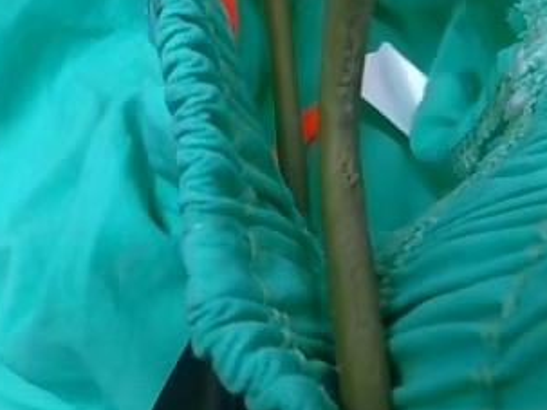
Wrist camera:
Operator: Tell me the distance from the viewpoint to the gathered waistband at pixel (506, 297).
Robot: 0.069 m
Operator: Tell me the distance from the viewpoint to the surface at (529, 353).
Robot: 0.067 m
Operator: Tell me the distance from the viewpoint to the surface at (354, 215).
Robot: 0.071 m
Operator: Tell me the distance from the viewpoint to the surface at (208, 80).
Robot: 0.073 m
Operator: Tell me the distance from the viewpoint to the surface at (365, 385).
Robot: 0.067 m
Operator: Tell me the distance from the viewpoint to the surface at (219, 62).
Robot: 0.075 m
